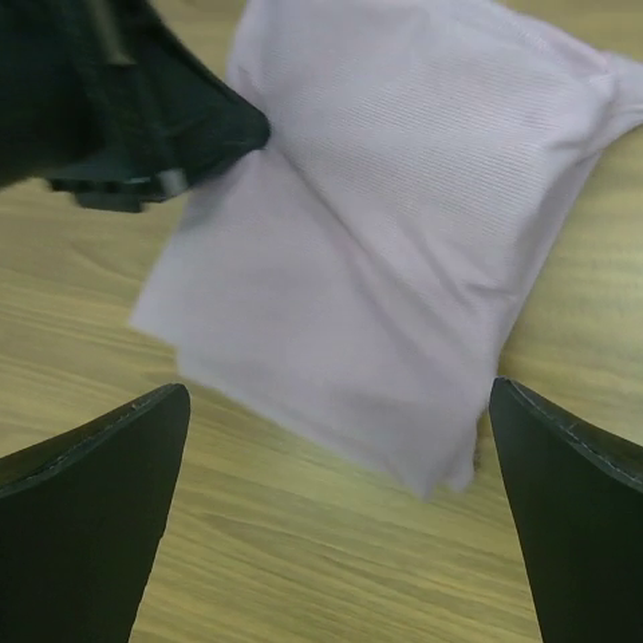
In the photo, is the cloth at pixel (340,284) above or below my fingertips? Above.
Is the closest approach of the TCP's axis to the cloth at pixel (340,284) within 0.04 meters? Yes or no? No.
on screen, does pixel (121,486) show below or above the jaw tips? Below.
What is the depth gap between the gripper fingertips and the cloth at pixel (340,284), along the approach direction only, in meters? ~0.10 meters.
